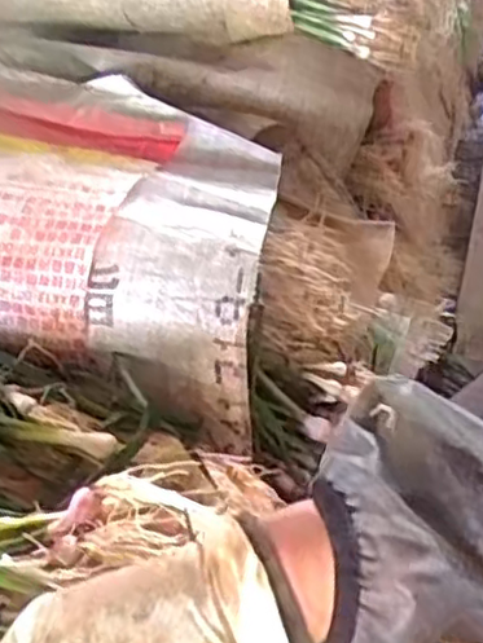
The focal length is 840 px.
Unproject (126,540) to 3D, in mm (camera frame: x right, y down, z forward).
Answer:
(-63, 120, 479)

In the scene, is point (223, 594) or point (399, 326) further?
point (399, 326)

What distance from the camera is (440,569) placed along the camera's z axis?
0.300 metres

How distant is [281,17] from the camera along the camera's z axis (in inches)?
34.82

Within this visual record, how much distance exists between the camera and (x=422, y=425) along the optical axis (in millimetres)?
345

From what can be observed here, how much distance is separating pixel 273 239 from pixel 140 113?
175 mm

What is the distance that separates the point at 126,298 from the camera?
1.949 feet

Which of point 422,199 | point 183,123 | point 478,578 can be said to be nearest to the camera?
point 478,578

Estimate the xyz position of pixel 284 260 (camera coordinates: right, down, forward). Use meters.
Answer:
(0.035, -0.049, 0.677)

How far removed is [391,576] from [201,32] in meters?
0.761

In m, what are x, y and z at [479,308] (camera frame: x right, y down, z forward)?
(0.329, -0.018, 1.152)

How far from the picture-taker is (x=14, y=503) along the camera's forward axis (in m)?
0.526

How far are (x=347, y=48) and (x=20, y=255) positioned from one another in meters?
0.490

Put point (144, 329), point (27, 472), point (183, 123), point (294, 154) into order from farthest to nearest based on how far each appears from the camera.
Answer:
1. point (294, 154)
2. point (183, 123)
3. point (144, 329)
4. point (27, 472)

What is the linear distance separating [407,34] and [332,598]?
0.729 meters

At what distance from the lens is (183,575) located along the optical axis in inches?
12.13

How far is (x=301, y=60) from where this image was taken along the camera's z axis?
2.913ft

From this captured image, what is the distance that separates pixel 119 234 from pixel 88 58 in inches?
14.19

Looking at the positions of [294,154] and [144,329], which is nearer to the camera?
[144,329]

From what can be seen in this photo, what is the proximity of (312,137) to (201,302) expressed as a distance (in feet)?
1.140

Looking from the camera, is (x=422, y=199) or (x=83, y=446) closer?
(x=83, y=446)

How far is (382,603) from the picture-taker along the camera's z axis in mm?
308

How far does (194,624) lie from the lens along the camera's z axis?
11.86 inches
